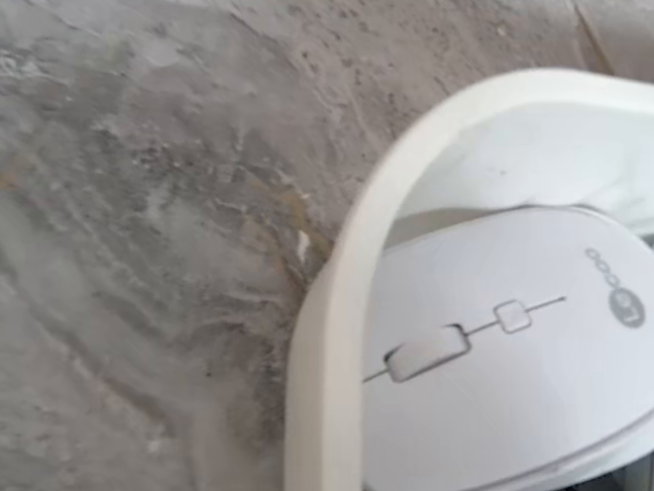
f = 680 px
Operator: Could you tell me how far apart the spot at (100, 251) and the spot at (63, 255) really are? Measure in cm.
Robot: 0.7 cm.
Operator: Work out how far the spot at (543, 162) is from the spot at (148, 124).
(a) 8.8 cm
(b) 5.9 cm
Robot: (a) 8.8 cm
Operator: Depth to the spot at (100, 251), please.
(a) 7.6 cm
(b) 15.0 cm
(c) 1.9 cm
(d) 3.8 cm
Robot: (b) 15.0 cm
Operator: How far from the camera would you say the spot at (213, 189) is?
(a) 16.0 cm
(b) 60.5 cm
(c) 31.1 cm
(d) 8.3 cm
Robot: (a) 16.0 cm
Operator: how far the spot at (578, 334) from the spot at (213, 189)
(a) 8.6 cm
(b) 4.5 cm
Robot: (a) 8.6 cm
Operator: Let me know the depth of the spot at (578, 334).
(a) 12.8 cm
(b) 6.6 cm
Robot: (a) 12.8 cm
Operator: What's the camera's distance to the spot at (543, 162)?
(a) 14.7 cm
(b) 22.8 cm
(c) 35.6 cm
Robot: (a) 14.7 cm
